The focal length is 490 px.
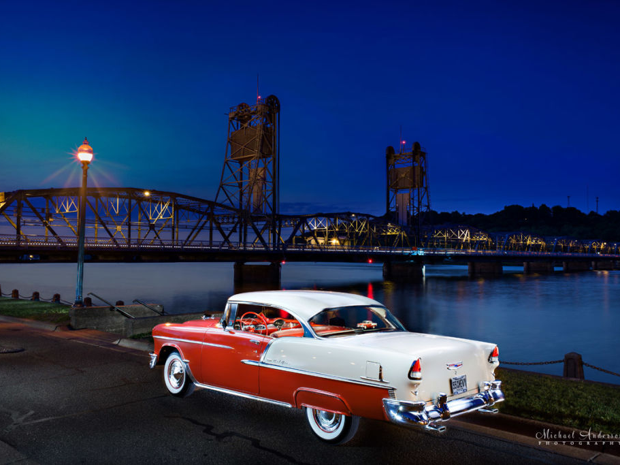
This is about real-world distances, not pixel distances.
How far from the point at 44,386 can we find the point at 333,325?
17.7 ft

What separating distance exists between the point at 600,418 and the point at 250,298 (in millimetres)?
5136

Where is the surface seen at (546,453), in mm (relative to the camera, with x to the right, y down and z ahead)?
(2683, 2514, 5503)

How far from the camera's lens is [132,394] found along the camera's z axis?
8.11 m

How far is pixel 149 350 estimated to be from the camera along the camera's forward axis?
11.8 meters

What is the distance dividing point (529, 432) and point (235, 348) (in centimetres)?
393

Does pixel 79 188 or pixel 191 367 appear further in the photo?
pixel 79 188

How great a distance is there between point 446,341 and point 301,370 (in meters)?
1.74

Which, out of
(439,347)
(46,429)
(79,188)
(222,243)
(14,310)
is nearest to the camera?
(439,347)

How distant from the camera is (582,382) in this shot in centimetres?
888

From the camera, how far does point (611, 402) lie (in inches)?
296

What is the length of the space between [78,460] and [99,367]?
5.06 m

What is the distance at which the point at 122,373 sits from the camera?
9.59 meters

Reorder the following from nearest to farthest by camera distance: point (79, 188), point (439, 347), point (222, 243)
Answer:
point (439, 347)
point (79, 188)
point (222, 243)

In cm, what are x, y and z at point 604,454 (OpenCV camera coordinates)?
(329, 248, 539)

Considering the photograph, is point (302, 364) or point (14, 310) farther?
point (14, 310)

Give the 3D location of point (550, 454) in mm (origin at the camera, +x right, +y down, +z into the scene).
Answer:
(2722, 2515, 5487)

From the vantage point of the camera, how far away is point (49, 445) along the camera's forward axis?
5803 millimetres

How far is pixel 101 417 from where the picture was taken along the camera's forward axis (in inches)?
273

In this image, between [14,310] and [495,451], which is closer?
[495,451]

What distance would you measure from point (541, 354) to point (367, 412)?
75.7 ft

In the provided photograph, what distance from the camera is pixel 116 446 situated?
5753 millimetres

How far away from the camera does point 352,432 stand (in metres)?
5.59
